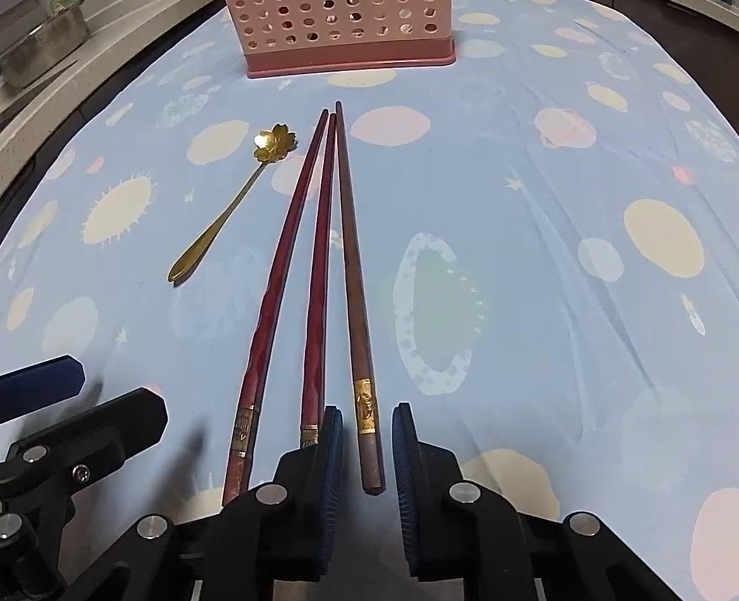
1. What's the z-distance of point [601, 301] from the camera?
14.7cm
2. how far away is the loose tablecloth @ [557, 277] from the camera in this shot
15.6cm
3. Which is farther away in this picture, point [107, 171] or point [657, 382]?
point [107, 171]
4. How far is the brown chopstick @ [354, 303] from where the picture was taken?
16.1cm
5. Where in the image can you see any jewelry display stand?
I can't see the jewelry display stand here.
